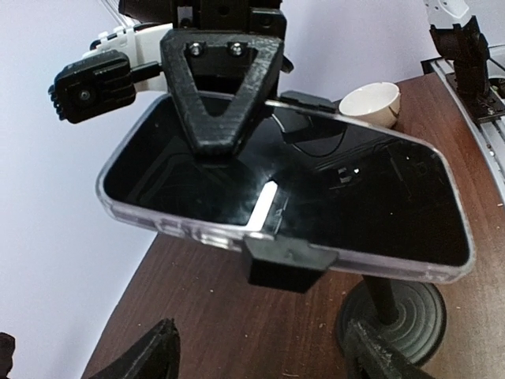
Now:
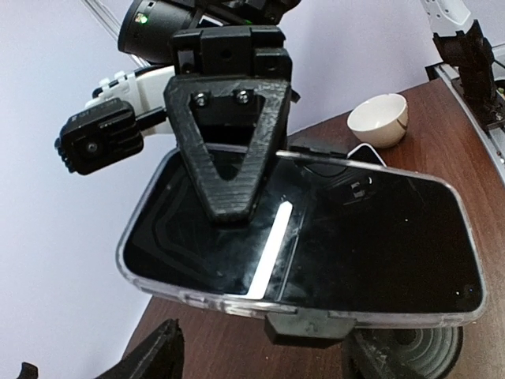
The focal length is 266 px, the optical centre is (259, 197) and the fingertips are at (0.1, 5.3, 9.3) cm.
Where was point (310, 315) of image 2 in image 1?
[289, 243]
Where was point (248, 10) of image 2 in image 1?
out of view
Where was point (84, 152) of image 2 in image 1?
[76, 100]
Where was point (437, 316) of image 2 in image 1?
[423, 265]
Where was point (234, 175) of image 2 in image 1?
[222, 113]
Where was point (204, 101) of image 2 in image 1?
[199, 50]
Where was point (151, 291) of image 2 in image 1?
[126, 217]
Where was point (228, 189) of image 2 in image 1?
[214, 123]
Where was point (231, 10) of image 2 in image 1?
out of view
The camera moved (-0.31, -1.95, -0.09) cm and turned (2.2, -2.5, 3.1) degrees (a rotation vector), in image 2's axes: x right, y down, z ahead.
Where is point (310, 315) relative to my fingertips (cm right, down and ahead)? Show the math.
Same point in image 1: (289, 243)
Lens distortion: too large to triangulate
Depth ~ 7.5 cm
Right of the camera ~ 1.5 cm
Down from the camera ~ 3.6 cm
From the fingertips = (right, down, depth) - fingertips = (1.5, 3.6, 7.5) - (0.1, 5.3, 9.3) = (1.4, -1.7, -1.8) cm
Between the fingers? no
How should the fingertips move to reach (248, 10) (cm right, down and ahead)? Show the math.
Same point in image 1: out of view, so can't triangulate
Depth ~ 17.3 cm
Right of the camera ~ -0.8 cm
Down from the camera ~ -14.6 cm
From the fingertips = (right, down, depth) - fingertips = (-0.8, -14.6, 17.3) - (0.1, 5.3, 9.3) = (-0.9, -19.9, 8.0) cm
Between the fingers? no
